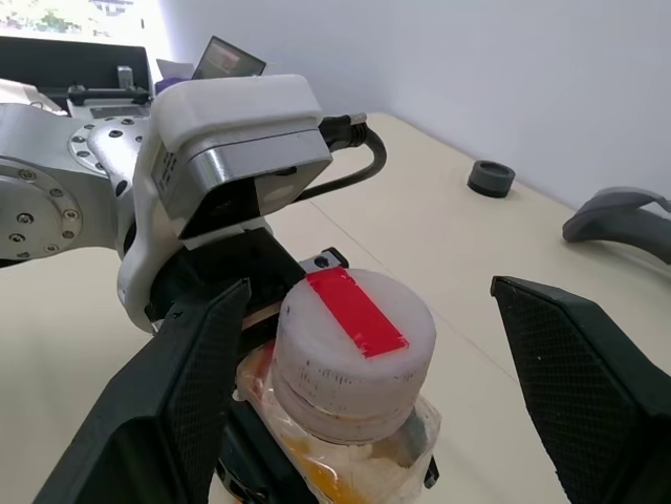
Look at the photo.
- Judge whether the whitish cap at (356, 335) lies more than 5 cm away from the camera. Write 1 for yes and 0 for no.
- 1
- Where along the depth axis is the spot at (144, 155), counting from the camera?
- Approximately 11.3 cm
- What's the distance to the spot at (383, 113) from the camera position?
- Approximately 84.2 cm
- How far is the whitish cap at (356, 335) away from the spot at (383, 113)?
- Approximately 80.9 cm
